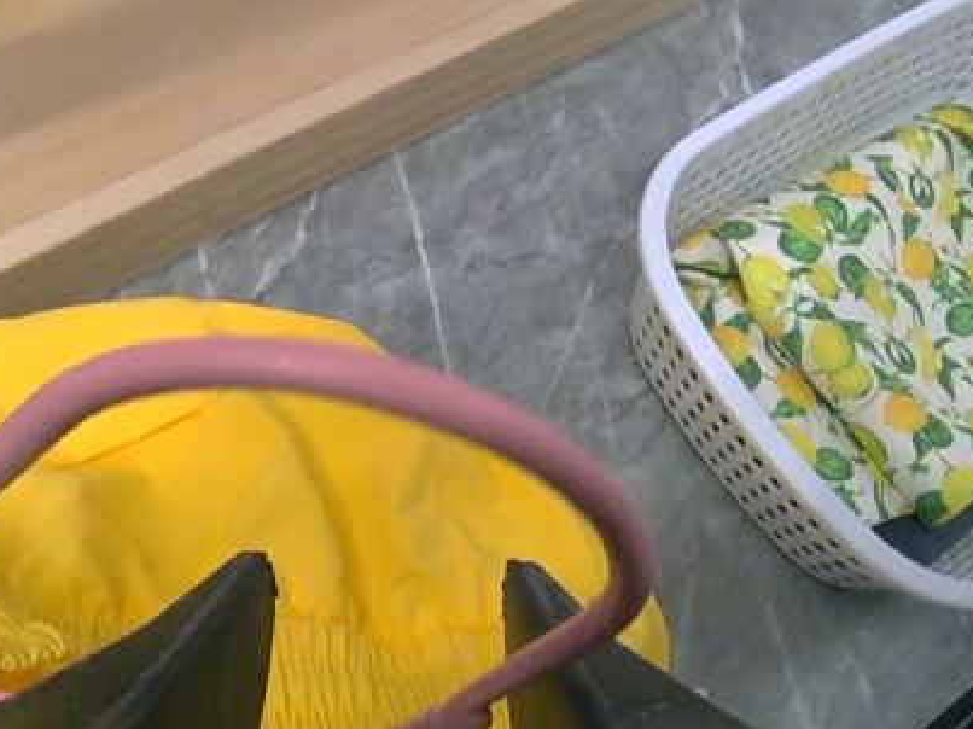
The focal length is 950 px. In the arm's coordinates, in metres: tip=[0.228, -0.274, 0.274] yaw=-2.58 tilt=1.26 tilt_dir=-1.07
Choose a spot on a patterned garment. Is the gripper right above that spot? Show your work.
Patterned garment: pixel (957, 293)
Where the gripper would land: (321, 690)
Error right in the picture ≈ 0.317 m
Error up in the picture ≈ 0.221 m
Picture right, in the arm's axes = (cos(yaw), sin(yaw)) = (cos(-2.58), sin(-2.58)) = (-0.846, -0.533)
Picture up, in the arm's axes = (-sin(yaw), cos(yaw)) = (0.533, -0.846)
Move = error right × picture right + error up × picture up = 0.317 × (-0.846, -0.533) + 0.221 × (0.533, -0.846) = (-0.150, -0.356) m
Goal = tip + move = (0.228, -0.274) + (-0.150, -0.356) = (0.078, -0.630) m
Distance to move = √((-0.150)² + (-0.356)²) = 0.386 m
Lined up (within 0.02 m)? 0.386 ≥ 0.02, so no
